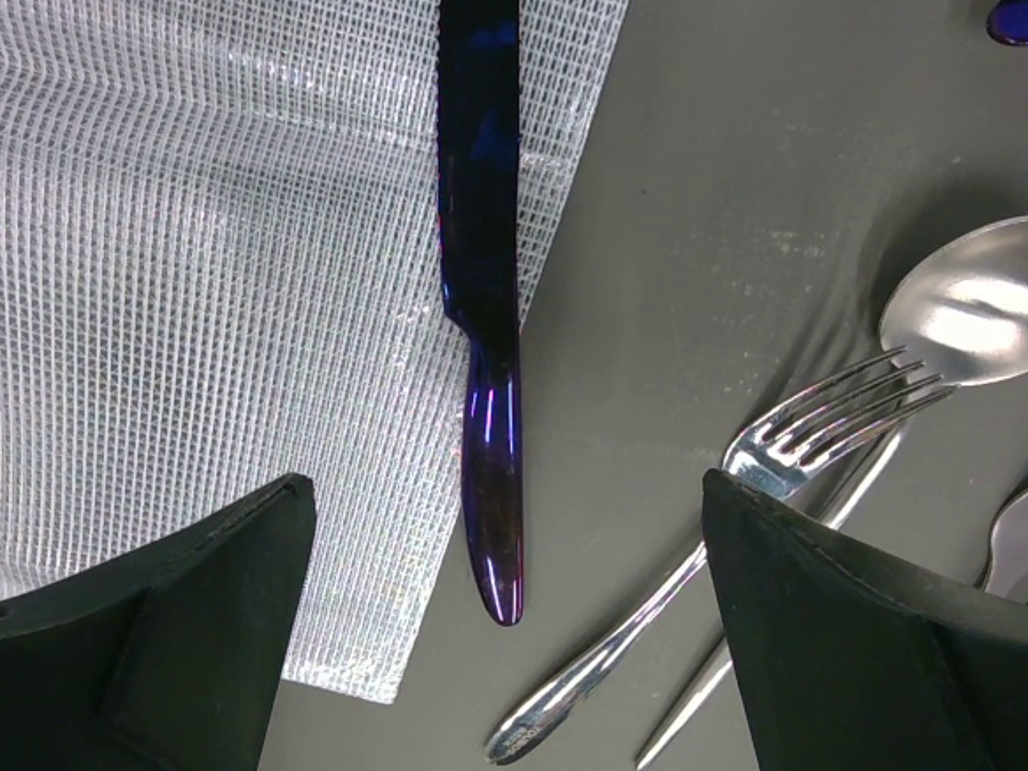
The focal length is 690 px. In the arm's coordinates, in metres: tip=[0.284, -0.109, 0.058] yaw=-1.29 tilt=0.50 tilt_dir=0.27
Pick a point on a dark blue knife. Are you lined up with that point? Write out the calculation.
Dark blue knife: at (477, 73)
Going straight down, the gripper lands at: (505, 417)
Gap right in the picture: about -0.006 m
Gap up in the picture: about 0.085 m
Picture right, in the arm's axes = (cos(yaw), sin(yaw)) = (cos(-1.29), sin(-1.29)) = (0.277, -0.961)
Picture up, in the arm's axes = (-sin(yaw), cos(yaw)) = (0.961, 0.277)
Move = gap right * picture right + gap up * picture up = -0.006 * (0.277, -0.961) + 0.085 * (0.961, 0.277) = (0.080, 0.029) m
Goal = tip + move = (0.284, -0.109) + (0.080, 0.029) = (0.364, -0.080) m
Length of the move = sqrt(0.080^2 + 0.029^2) = 0.085 m
Lined up (within 0.02 m)? 0.085 >= 0.02, so no
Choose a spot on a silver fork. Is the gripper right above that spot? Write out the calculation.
Silver fork: at (794, 442)
Going straight down, the gripper lands at: (505, 417)
Gap right in the picture: about 0.081 m
Gap up in the picture: about -0.009 m
Picture right, in the arm's axes = (cos(yaw), sin(yaw)) = (cos(-1.29), sin(-1.29)) = (0.277, -0.961)
Picture up, in the arm's axes = (-sin(yaw), cos(yaw)) = (0.961, 0.277)
Move = gap right * picture right + gap up * picture up = 0.081 * (0.277, -0.961) + (-0.009) * (0.961, 0.277) = (0.014, -0.080) m
Goal = tip + move = (0.284, -0.109) + (0.014, -0.080) = (0.298, -0.189) m
Length of the move = sqrt(0.014^2 + (-0.080)^2) = 0.081 m
Lined up (within 0.02 m)? 0.081 >= 0.02, so no
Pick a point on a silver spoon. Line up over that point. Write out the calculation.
Silver spoon: at (970, 312)
Going straight down, the gripper lands at: (505, 417)
Gap right in the picture: about 0.109 m
Gap up in the picture: about 0.033 m
Picture right, in the arm's axes = (cos(yaw), sin(yaw)) = (cos(-1.29), sin(-1.29)) = (0.277, -0.961)
Picture up, in the arm's axes = (-sin(yaw), cos(yaw)) = (0.961, 0.277)
Move = gap right * picture right + gap up * picture up = 0.109 * (0.277, -0.961) + 0.033 * (0.961, 0.277) = (0.062, -0.096) m
Goal = tip + move = (0.284, -0.109) + (0.062, -0.096) = (0.346, -0.205) m
Length of the move = sqrt(0.062^2 + (-0.096)^2) = 0.114 m
Lined up before the move (within 0.02 m)? 0.114 >= 0.02, so no
